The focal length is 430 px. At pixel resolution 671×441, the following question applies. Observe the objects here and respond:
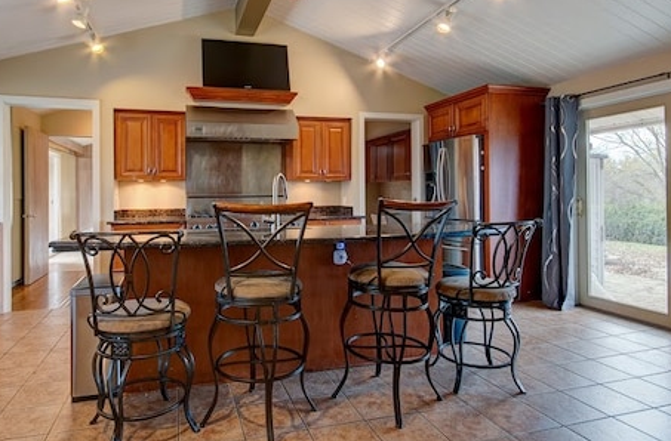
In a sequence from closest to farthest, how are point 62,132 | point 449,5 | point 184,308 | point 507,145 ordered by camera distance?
point 184,308 → point 449,5 → point 507,145 → point 62,132

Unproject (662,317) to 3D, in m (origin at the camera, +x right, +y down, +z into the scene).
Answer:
(2.78, 0.81, 4.19)

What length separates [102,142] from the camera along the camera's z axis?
4513mm

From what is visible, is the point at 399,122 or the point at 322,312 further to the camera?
the point at 399,122

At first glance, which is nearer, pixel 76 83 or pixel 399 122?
pixel 76 83

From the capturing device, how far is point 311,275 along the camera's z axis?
2.84 meters

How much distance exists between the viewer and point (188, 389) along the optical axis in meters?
2.15

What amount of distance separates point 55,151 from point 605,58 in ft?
28.3

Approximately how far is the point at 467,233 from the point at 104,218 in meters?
3.79

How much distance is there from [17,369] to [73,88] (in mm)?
2975

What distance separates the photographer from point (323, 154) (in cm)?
542

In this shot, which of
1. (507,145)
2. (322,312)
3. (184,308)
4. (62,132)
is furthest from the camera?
(62,132)

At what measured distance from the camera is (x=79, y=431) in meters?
2.12

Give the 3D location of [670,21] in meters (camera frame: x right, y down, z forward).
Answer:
(2.46, -1.50, 3.43)

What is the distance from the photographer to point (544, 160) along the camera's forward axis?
188 inches

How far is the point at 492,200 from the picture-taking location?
4.68 metres

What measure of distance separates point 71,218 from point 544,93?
8.89 metres

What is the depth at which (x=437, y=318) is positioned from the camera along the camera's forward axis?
3.15 metres

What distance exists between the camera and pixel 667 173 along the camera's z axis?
4.06 meters

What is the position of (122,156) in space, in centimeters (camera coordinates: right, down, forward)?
(-239, -72, 457)

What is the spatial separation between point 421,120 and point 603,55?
216 cm

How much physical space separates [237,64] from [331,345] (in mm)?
3433

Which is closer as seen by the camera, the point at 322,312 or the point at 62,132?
the point at 322,312
